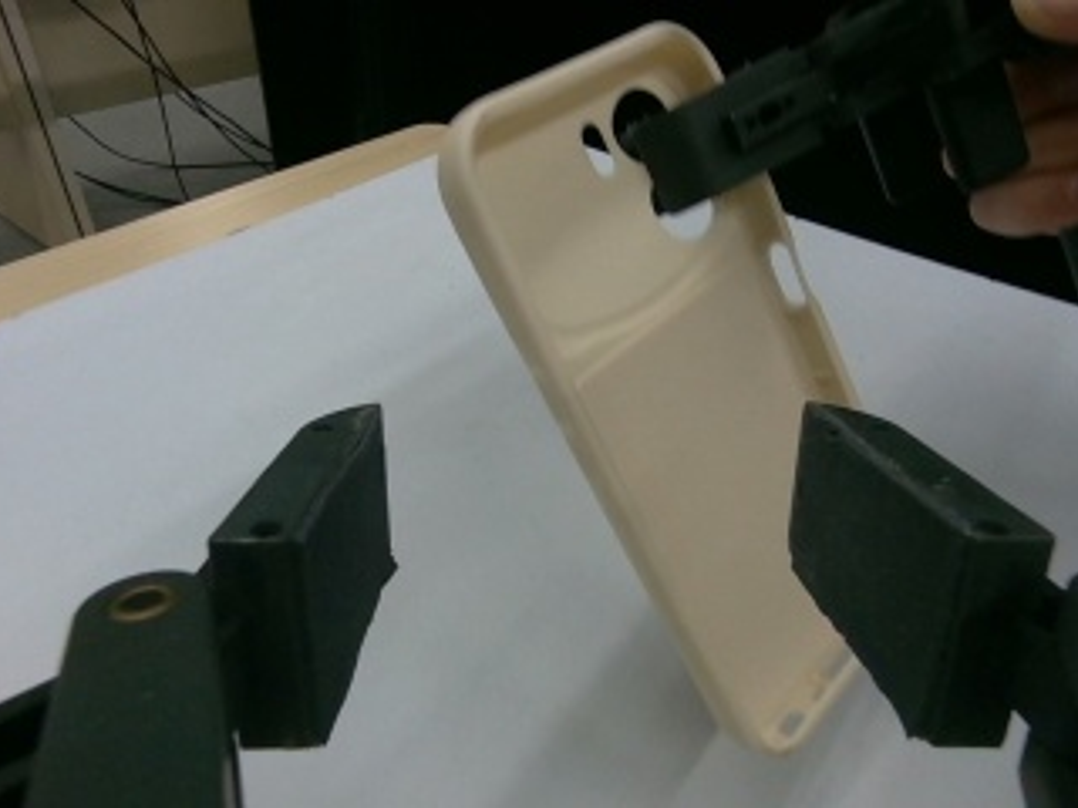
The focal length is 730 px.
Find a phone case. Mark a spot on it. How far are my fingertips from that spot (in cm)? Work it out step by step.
Where the fingertips would meet: at (593, 452), depth ≈ 11.4 cm
Phone case: at (658, 311), depth ≈ 18.1 cm
Ahead = object depth − fingertip depth = 18.1 − 11.4 = 6.7 cm
Right of the fingertips ≈ 2.2 cm
Down from the fingertips ≈ -3.1 cm
Distance = √(ahead² + right² + down²) = √(6.7² + 2.2² + (-3.1)²) = 7.7 cm
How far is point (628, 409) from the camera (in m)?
0.175
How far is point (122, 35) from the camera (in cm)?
142.0
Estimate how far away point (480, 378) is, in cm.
35.3
